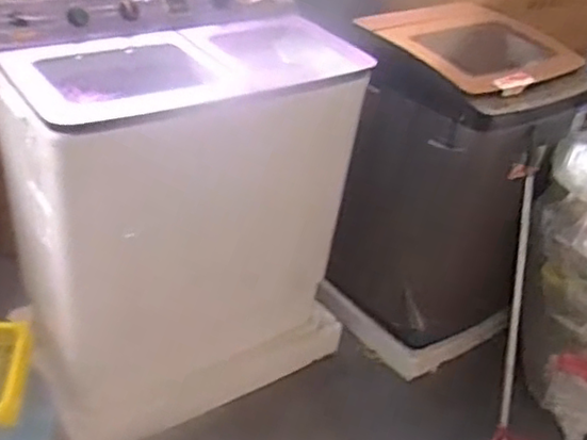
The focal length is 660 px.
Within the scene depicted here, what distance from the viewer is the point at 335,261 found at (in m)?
2.049

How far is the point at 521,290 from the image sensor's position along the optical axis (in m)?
1.804

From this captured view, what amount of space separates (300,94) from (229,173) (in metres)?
0.259

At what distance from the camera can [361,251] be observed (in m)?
2.019

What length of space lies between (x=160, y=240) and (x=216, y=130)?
31.3cm

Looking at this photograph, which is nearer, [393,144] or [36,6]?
[36,6]

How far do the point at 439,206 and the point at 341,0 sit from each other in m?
1.002

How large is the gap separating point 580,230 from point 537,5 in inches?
35.19

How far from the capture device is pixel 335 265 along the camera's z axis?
6.719ft

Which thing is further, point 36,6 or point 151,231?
point 151,231

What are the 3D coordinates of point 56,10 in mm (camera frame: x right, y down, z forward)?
(-534, -475, 1447)

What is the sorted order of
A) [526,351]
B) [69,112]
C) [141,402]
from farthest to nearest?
[526,351] → [141,402] → [69,112]

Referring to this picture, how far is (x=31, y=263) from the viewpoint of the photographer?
4.768 ft

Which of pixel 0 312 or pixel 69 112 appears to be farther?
pixel 0 312

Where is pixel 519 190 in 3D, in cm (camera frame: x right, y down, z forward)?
(61.3, -8.2, 188.9)

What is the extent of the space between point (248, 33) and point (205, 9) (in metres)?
0.132

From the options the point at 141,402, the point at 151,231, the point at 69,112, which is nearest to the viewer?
the point at 69,112

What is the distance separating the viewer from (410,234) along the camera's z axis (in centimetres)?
195.8

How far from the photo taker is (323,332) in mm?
2081

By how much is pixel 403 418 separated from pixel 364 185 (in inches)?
28.55

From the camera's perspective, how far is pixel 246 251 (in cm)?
179.9

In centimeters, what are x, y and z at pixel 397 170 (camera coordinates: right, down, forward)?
(29.3, -14.0, 192.5)

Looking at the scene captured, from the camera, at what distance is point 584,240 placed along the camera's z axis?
181.2 centimetres
